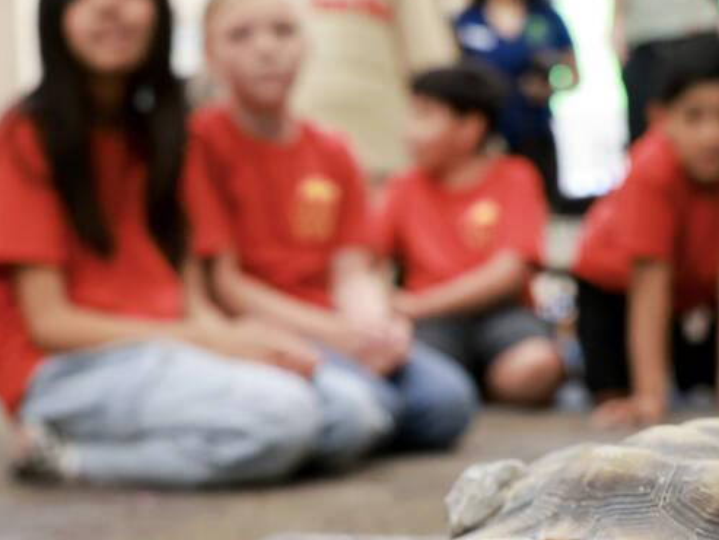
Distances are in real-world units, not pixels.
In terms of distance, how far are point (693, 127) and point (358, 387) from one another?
98 cm

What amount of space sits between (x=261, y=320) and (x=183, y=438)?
16.5 inches

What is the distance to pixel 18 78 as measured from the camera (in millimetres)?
7668

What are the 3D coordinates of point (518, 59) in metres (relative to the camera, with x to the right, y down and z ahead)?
(0.51, -0.67, 3.73)

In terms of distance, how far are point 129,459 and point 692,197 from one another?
1435mm

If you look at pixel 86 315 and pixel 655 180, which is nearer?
pixel 86 315

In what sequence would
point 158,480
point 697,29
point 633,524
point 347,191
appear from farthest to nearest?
1. point 697,29
2. point 347,191
3. point 158,480
4. point 633,524

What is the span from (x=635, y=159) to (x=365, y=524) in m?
1.49

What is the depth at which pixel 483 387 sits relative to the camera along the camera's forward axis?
9.92 ft

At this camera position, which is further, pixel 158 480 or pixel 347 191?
pixel 347 191

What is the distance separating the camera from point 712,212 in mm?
2592

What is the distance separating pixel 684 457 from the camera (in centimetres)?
56

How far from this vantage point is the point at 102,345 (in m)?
1.86

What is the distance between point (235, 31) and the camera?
2.08 meters

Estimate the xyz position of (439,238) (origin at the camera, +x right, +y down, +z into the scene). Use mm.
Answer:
(213, -79, 3029)

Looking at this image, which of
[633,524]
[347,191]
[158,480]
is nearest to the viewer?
[633,524]

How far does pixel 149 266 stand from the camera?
199cm

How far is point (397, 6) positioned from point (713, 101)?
0.89 m

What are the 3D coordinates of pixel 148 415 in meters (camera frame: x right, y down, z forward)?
(-0.33, 0.23, 1.79)

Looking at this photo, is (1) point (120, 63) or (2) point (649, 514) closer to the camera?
(2) point (649, 514)

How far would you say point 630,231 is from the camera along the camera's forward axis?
8.24 feet

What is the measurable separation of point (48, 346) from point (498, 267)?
1321mm

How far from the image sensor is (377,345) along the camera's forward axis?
2.12 m
